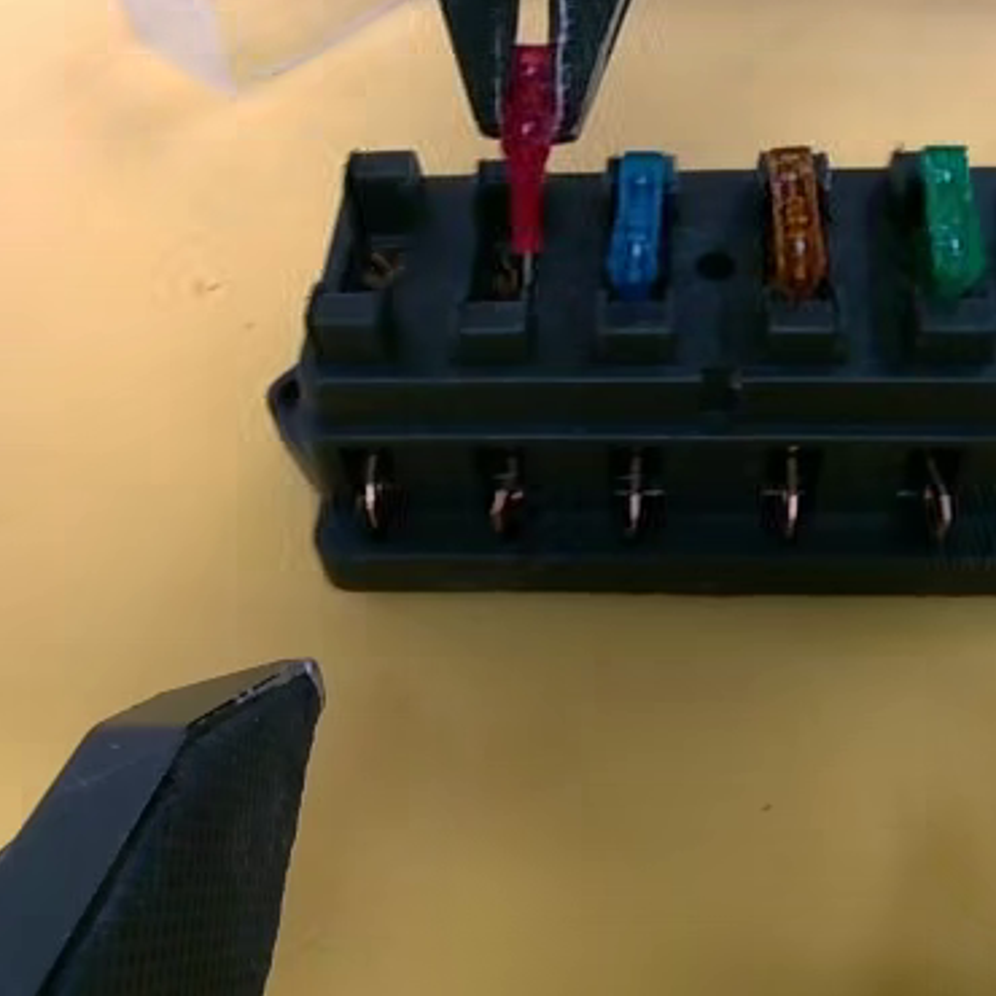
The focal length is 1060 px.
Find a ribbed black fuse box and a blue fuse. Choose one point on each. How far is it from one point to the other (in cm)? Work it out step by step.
Ribbed black fuse box: at (932, 423), depth ≈ 11.1 cm
Blue fuse: at (644, 170), depth ≈ 11.7 cm
Offset across the image ≈ 4.2 cm
Depth offset = 11.7 - 11.1 = 0.6 cm
Total distance = sqrt(offset across the image^2 + depth offset^2) = sqrt(4.2^2 + 0.6^2) = 4.2 cm
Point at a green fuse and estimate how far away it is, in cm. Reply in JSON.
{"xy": [948, 197], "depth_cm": 11.2}
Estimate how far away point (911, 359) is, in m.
0.109
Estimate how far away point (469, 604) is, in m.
0.130
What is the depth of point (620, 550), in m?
0.123
